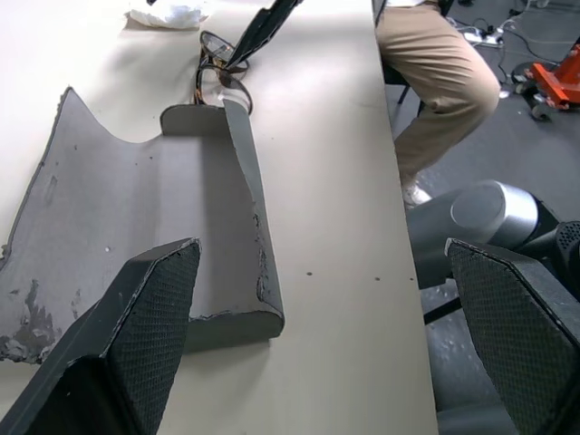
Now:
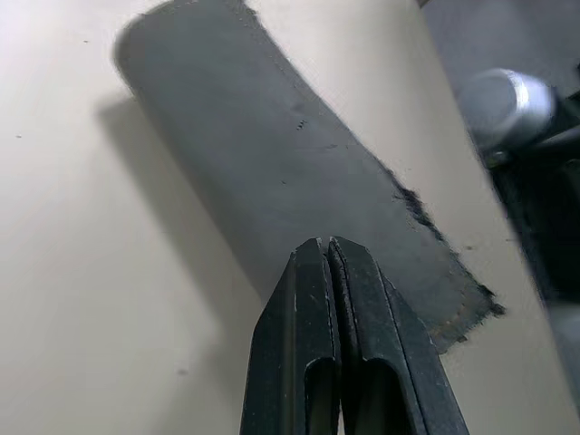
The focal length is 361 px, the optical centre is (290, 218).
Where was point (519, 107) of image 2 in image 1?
[506, 213]
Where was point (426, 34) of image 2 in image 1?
[389, 137]
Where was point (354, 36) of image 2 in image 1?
[332, 132]
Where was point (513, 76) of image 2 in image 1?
[502, 187]
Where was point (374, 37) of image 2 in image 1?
[347, 134]
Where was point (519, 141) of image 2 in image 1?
[508, 243]
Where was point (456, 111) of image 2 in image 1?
[396, 187]
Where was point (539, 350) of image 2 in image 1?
[413, 361]
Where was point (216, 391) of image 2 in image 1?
hidden
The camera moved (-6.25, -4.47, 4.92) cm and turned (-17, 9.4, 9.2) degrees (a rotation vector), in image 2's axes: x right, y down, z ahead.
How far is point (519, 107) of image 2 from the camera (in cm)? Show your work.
Same point in image 1: (506, 213)
Lens distortion: small
With the camera's turn undone = (506, 213) rotated by (17, -9.4, -9.2) degrees = (430, 77)
Parallax in x = 430 - 519 = -89 px
Pixels from centre = 430 - 290 = 140 px
Depth = (focal length × move right - pixels from centre × move ahead) / parallax = (361 × (-6.25) - 140 × 4.92) / (-89) = (-2256.25 - 688.8) / (-89) = -2945.05 / (-89) = 33.1 cm
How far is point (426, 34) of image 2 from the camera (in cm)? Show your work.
Same point in image 1: (389, 137)
Lens distortion: small
With the camera's turn undone = (389, 137) rotated by (17, -9.4, -9.2) degrees = (311, 5)
Parallax in x = 311 - 426 = -115 px
Pixels from centre = 311 - 290 = 21 px
Depth = (focal length × move right - pixels from centre × move ahead) / parallax = (361 × (-6.25) - 21 × 4.92) / (-115) = (-2256.25 - 103.32) / (-115) = -2359.57 / (-115) = 20.5 cm
